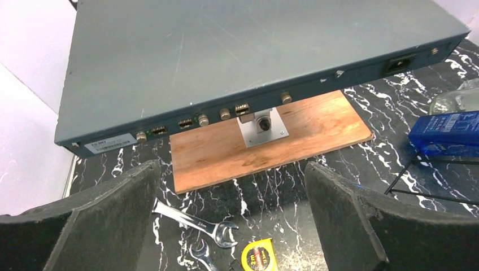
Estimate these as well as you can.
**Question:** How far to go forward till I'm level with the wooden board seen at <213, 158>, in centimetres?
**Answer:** 23.1 centimetres

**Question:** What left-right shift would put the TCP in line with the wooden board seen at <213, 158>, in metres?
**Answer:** 0.045 metres to the left

